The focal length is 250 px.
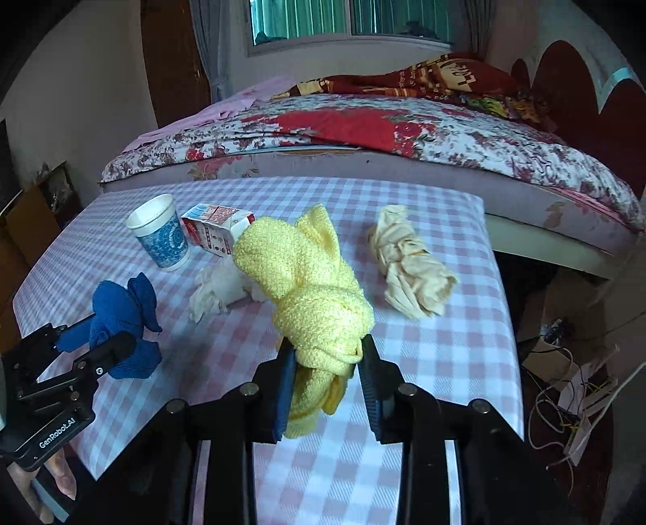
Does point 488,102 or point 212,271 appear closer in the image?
point 212,271

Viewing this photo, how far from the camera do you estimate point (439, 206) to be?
0.321 metres

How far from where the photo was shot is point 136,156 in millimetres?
565

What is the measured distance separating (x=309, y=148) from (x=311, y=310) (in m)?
0.442

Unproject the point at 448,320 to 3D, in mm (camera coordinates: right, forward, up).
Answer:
(108, 197, -37)

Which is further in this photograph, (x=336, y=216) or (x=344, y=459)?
(x=336, y=216)

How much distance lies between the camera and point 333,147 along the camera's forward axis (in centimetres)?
43.5

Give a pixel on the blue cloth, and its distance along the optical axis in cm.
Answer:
(121, 311), 13.1 cm

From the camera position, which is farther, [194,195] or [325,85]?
[325,85]

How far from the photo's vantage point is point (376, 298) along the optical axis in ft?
0.731

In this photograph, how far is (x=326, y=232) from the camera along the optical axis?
0.411 ft

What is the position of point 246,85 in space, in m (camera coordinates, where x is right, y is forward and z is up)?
(-0.633, 1.483, 1.562)

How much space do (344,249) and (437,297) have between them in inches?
4.61

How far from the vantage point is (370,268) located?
9.86 inches

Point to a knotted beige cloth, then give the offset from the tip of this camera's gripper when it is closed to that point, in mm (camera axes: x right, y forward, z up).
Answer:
(408, 266), offset (69, 71, 47)

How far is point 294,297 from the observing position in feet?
0.345

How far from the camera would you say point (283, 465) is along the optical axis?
0.429ft

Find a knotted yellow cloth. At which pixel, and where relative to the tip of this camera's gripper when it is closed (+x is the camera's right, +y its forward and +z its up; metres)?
[307, 278], offset (-0.009, -0.018, 0.037)

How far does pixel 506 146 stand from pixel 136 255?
71.6 cm

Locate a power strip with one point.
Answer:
(573, 412)

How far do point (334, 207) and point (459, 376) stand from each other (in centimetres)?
26.5
